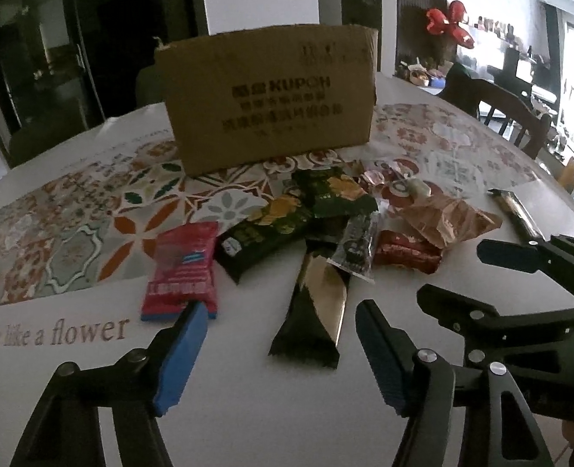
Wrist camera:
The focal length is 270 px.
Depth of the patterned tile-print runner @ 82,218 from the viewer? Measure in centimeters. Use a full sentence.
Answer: The camera is separated from the patterned tile-print runner @ 82,218 by 25.5 cm.
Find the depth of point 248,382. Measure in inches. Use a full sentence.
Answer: Point 248,382 lies at roughly 5.3 in from the camera.
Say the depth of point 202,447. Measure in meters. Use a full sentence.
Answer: Point 202,447 is at a depth of 0.105 m.
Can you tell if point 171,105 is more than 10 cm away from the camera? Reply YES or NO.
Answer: YES
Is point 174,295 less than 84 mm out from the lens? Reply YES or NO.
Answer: NO
